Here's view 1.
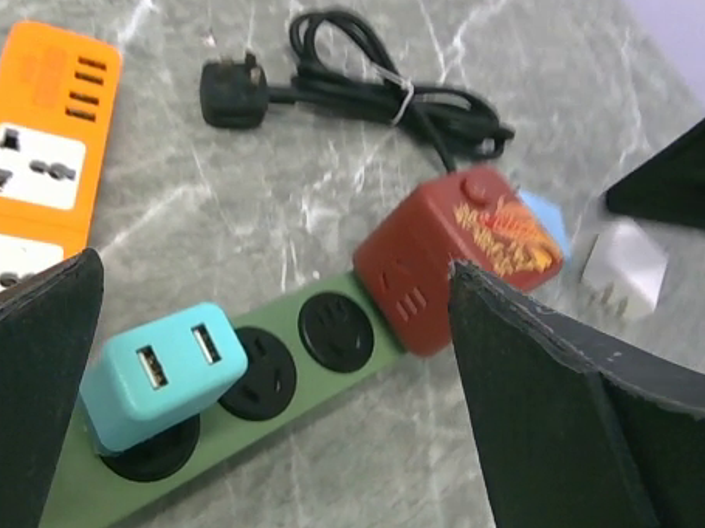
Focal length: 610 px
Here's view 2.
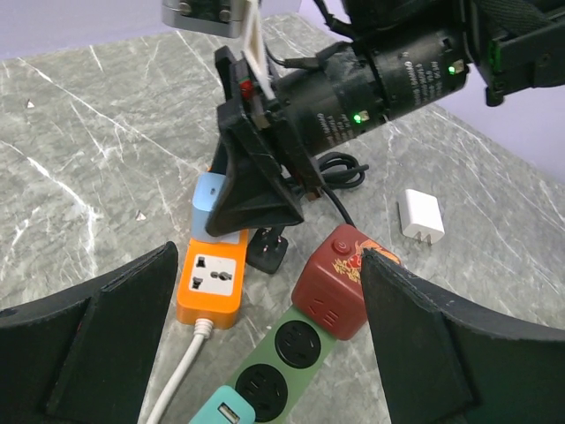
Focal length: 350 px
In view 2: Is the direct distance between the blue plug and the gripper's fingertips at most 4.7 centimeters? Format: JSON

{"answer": false}

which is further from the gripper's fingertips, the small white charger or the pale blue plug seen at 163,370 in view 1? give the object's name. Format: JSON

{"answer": "small white charger"}

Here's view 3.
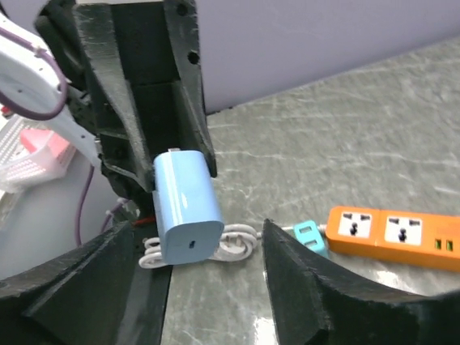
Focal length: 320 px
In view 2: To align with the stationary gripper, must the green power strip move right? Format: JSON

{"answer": false}

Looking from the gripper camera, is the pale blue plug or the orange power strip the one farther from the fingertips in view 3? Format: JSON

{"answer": "orange power strip"}

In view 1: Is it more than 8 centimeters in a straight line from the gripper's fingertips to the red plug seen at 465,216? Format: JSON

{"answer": true}

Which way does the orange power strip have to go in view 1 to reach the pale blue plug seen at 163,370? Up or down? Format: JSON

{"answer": "down"}

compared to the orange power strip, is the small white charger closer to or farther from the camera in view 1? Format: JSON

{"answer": "farther"}

